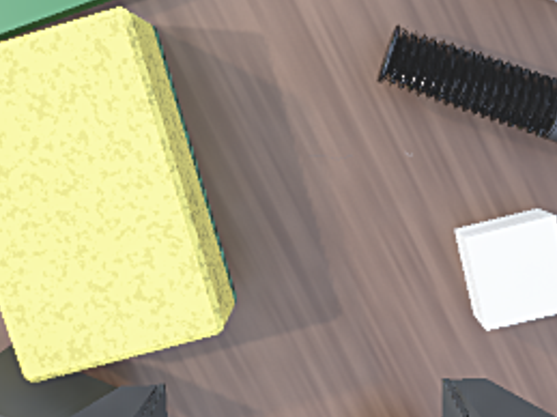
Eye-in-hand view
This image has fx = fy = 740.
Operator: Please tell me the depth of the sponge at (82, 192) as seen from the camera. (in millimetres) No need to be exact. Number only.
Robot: 229
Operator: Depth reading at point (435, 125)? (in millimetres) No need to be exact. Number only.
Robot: 259
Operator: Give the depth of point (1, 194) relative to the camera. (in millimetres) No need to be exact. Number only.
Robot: 230
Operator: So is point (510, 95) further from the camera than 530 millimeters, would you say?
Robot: no
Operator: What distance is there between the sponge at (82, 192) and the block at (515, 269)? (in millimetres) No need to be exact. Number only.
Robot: 141
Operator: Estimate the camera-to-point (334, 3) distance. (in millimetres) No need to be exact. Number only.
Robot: 256
